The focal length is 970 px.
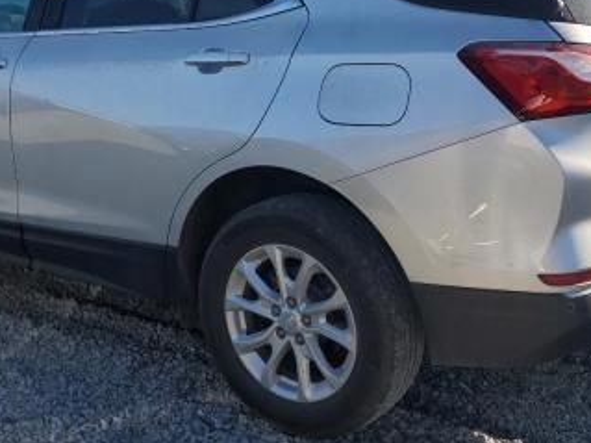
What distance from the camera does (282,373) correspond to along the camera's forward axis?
10.6ft

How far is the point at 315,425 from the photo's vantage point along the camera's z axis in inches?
122

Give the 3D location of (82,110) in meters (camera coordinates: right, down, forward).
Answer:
(-0.77, -0.40, 3.46)

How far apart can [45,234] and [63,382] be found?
583mm

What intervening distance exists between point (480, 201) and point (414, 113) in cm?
30

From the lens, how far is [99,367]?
3677mm

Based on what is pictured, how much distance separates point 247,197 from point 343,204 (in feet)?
1.40

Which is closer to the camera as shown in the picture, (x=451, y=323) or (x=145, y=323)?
(x=451, y=323)

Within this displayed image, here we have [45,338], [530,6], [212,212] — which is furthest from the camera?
[45,338]

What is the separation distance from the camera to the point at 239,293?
321 centimetres

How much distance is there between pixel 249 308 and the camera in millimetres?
3171

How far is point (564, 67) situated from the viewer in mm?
2596

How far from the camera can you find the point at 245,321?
10.7 ft

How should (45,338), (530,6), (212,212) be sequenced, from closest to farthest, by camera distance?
(530,6)
(212,212)
(45,338)

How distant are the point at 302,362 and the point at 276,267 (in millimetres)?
309

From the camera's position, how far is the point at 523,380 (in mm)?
3631

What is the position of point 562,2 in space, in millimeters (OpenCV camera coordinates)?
(744, -610, 2690)

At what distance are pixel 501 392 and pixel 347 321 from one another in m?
0.86

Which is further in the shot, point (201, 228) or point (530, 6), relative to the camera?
point (201, 228)

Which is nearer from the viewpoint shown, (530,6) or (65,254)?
(530,6)

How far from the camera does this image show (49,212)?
3703 mm

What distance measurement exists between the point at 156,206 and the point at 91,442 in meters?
0.81

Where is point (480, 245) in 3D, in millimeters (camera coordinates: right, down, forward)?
(512, 65, 2712)
